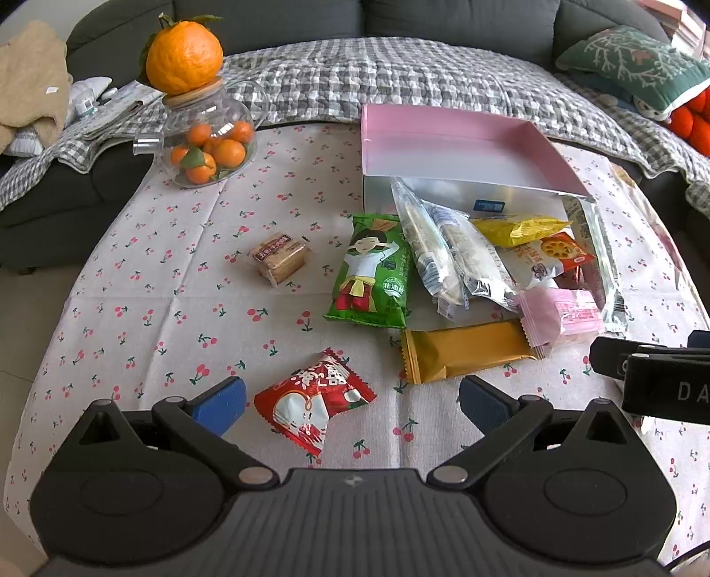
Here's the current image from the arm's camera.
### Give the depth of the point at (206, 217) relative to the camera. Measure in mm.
about 339 mm

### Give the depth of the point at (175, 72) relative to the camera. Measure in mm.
about 263 mm

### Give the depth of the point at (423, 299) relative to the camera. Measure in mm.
about 254 mm

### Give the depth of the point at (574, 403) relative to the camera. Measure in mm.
about 191 mm

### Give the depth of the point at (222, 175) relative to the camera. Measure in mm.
about 380 mm

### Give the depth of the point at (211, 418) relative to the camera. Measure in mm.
about 106 mm

